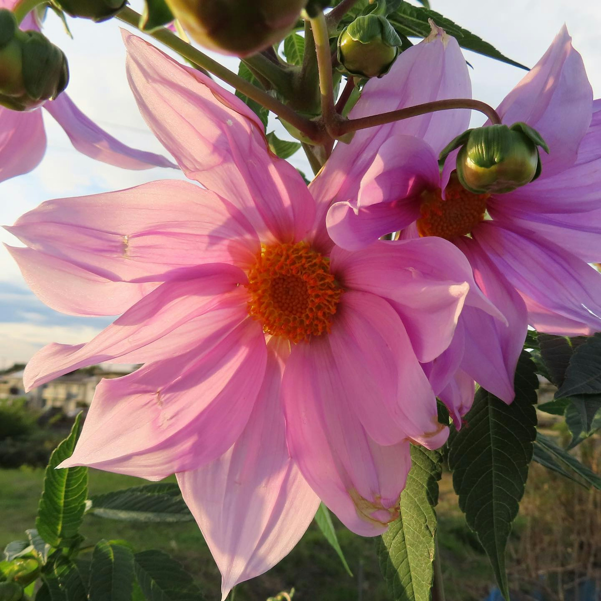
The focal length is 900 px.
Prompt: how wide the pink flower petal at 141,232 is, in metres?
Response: 0.027

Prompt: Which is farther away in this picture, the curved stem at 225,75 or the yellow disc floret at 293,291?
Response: yellow disc floret

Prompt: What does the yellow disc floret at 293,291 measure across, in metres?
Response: 0.029

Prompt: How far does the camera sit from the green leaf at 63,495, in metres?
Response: 0.359

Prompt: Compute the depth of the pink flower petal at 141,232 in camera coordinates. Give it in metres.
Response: 0.256

